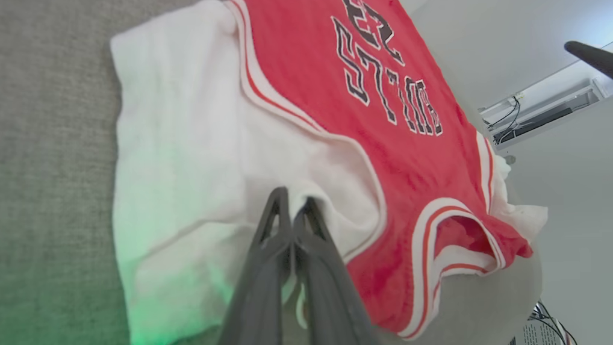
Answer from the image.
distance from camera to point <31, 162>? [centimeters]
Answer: 8 centimeters
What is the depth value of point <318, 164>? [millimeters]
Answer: 136 millimeters
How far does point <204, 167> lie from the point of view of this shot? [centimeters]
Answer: 10 centimeters
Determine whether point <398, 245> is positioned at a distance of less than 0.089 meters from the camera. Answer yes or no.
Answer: No
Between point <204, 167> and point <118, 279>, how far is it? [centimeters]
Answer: 4 centimeters
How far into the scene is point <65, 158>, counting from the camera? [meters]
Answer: 0.08 meters
